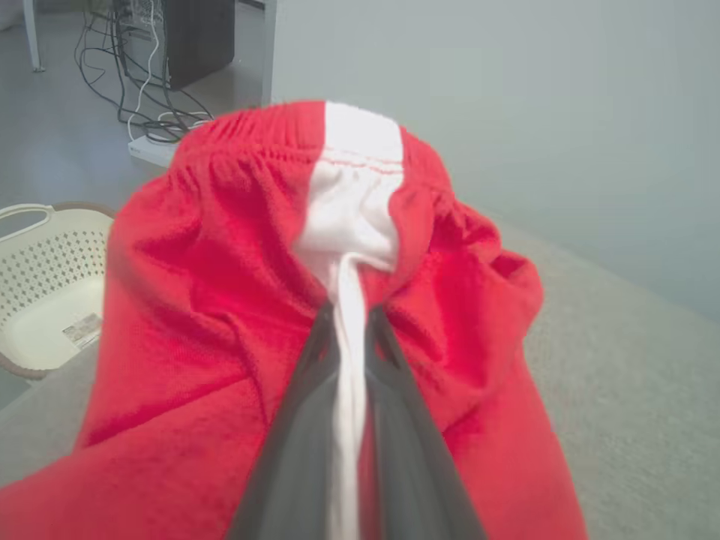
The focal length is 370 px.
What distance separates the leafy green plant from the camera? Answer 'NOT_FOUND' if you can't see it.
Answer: NOT_FOUND
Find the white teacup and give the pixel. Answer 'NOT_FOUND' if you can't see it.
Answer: NOT_FOUND
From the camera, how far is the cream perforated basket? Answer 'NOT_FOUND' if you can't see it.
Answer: Roughly 55.4 centimetres from the viewpoint.
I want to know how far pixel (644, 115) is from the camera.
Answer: The depth is 47.0 centimetres.
